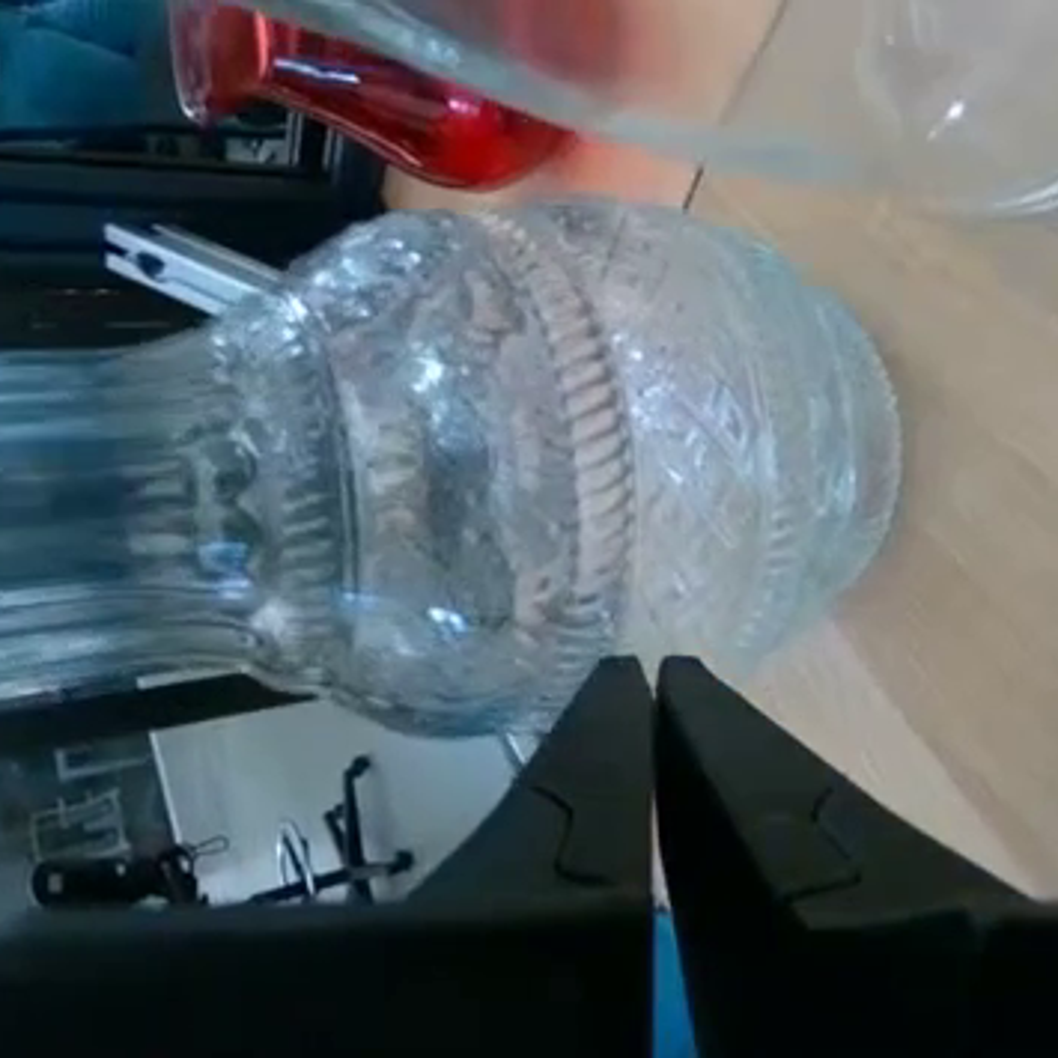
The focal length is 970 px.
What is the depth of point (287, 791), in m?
3.379
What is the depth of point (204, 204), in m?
0.390
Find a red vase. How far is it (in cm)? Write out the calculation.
Pixel: (460, 138)
Edges: (174, 52), (557, 153)
Size in the image = sqrt((557 - 174)^2 + (153 - 52)^2) = 396 px
Real size ≈ 10.6 cm
Depth = focal length * real size / size in the image = 970 * 10.6 / 396 = 26.0 cm
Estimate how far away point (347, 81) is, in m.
0.268
